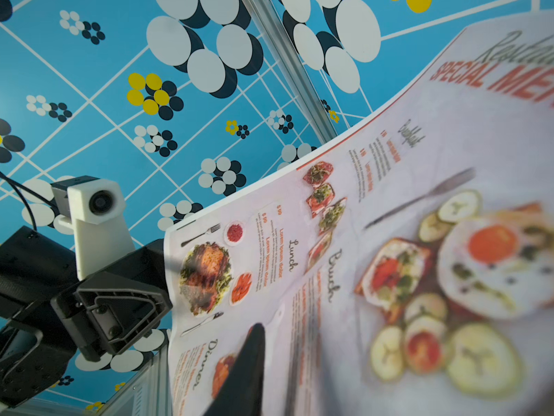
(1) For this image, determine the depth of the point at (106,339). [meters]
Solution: I'd say 0.207 meters.
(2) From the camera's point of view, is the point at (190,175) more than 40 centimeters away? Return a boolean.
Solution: True
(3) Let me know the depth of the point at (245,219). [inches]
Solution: 7.6 inches from the camera.
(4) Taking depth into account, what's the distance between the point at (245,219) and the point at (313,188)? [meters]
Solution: Estimated: 0.062 meters.
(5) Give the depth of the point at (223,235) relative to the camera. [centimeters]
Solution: It's about 19.5 centimeters away.
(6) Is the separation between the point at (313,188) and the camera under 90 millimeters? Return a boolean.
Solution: False
